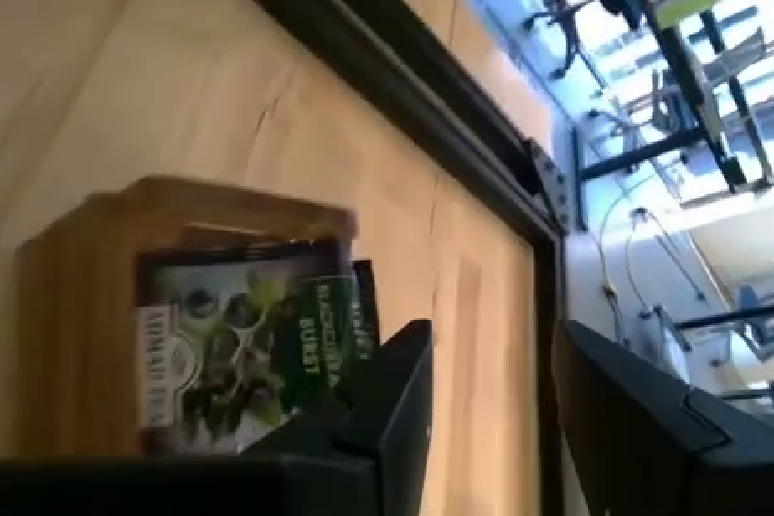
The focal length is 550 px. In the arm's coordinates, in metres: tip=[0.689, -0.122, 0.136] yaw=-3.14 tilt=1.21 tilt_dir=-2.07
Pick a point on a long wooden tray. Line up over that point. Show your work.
Long wooden tray: pixel (104, 232)
Where the gripper would land: (189, 438)
Offset right in the image ≈ -0.055 m
Offset up in the image ≈ 0.029 m
Image right, in the arm's axes = (cos(yaw), sin(yaw)) = (cos(-3.14), sin(-3.14)) = (-1.000, -0.002)
Image up, in the arm's axes = (-sin(yaw), cos(yaw)) = (0.002, -1.000)
Move = offset right × image right + offset up × image up = -0.055 × (-1.000, -0.002) + 0.029 × (0.002, -1.000) = (0.055, -0.029) m
New position = tip + move = (0.689, -0.122) + (0.055, -0.029) = (0.744, -0.151) m
Distance to move = √(0.055² + (-0.029)²) = 0.062 m
Lined up to begin with (within 0.02 m)? 0.062 ≥ 0.02, so no
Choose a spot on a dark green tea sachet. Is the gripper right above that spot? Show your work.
Dark green tea sachet: pixel (248, 347)
Where the gripper would land: (189, 438)
Offset right in the image ≈ -0.018 m, after correcting for the viewing angle (in raw pixels, the point is right of the landing spot)
Offset up in the image ≈ 0.010 m
Image right, in the arm's axes = (cos(yaw), sin(yaw)) = (cos(-3.14), sin(-3.14)) = (-1.000, -0.002)
Image up, in the arm's axes = (-sin(yaw), cos(yaw)) = (0.002, -1.000)
Move = offset right × image right + offset up × image up = -0.018 × (-1.000, -0.002) + 0.010 × (0.002, -1.000) = (0.018, -0.010) m
New position = tip + move = (0.689, -0.122) + (0.018, -0.010) = (0.707, -0.132) m
Distance to move = √(0.018² + (-0.010)²) = 0.021 m
Lined up (within 0.02 m)? 0.021 ≥ 0.02, so no
